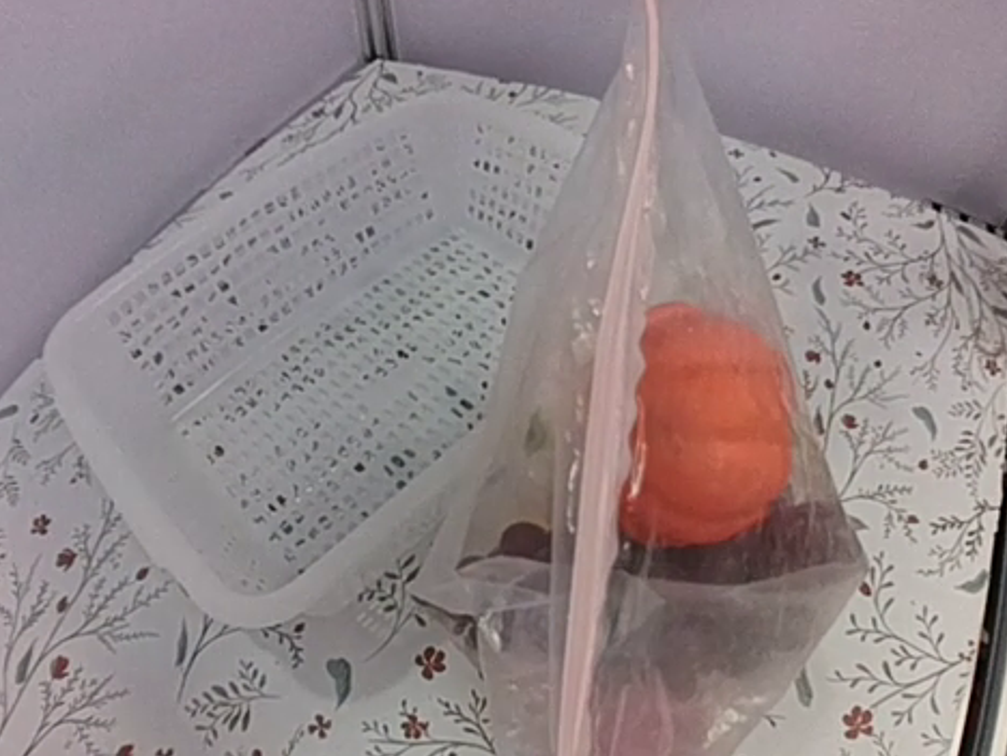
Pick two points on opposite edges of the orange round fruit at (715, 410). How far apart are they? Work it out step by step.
Real span: about 6.8 cm
Opposite edges: (699, 543), (727, 319)
Span in pixels = sqrt((727 - 699)^2 + (543 - 319)^2) = 226 px
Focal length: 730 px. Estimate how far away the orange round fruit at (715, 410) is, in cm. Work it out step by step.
Distance = focal length * real span / span in pixels = 730 * 6.8 / 226 = 22.0 cm
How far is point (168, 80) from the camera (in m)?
0.53
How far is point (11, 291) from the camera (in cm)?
46.7
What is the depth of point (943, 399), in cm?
46.7
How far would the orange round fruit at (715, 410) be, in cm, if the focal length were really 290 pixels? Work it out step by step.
Distance = focal length * real span / span in pixels = 290 * 6.8 / 226 = 8.7 cm
